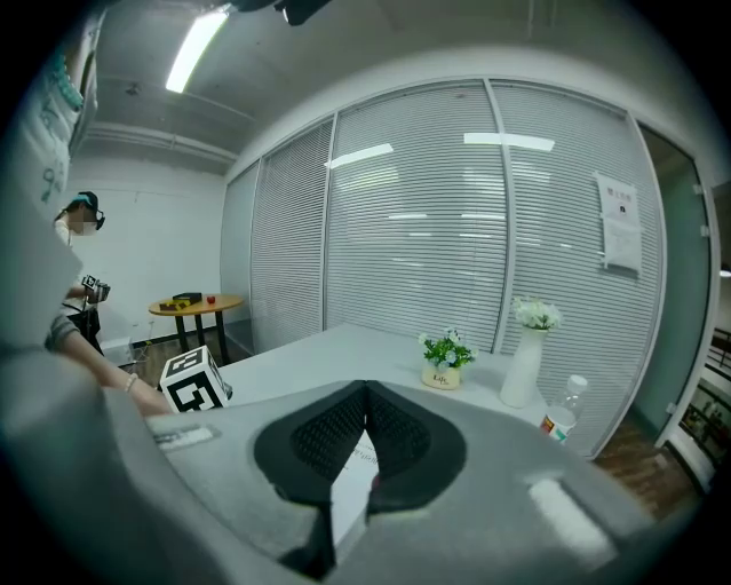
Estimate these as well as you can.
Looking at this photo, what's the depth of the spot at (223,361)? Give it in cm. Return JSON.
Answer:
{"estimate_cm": 152.4}
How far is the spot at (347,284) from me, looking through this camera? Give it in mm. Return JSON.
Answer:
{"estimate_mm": 1139}
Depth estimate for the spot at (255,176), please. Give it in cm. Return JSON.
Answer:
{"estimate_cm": 166.0}
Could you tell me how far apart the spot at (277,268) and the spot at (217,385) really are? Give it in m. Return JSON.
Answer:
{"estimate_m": 1.512}
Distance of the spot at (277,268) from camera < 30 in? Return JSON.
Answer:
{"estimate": false}
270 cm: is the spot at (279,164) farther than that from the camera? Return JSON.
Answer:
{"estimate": false}
